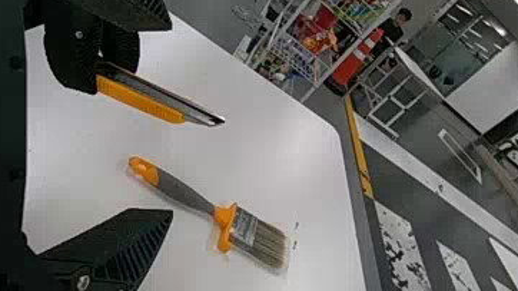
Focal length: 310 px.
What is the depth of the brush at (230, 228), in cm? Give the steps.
Real span ≈ 20.9 cm
Edges: (143, 178), (287, 261)
Span in the image = √((287 - 143)² + (261 - 178)²) = 166 px
Depth = focal length × real span / span in the image = 310 × 20.9 / 166 = 39.0 cm
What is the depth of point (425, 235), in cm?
247.6
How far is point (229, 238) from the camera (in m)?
0.377
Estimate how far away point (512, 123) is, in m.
7.389
